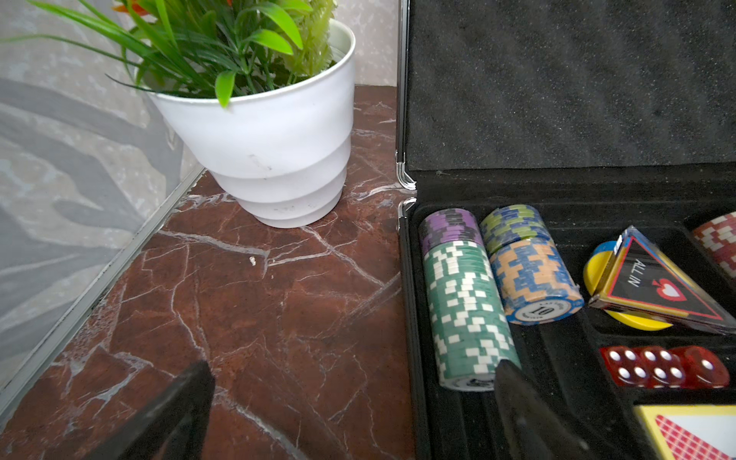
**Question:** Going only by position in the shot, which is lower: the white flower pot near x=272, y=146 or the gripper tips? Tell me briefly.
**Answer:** In the shot, the gripper tips appear lower than the white flower pot near x=272, y=146.

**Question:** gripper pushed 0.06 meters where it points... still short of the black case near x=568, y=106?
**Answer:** Yes.

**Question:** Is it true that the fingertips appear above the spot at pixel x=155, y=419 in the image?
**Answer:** Yes.

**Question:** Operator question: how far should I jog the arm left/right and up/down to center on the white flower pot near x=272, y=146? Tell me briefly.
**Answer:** Just 0.052 meters left and 0.062 meters up.

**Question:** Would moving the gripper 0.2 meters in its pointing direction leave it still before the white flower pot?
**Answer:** No.

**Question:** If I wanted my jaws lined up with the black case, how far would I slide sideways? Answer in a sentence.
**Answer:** My estimate is 0.140 meters right.

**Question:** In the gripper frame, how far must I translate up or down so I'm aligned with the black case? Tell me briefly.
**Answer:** Around 0.079 meters up, I think.

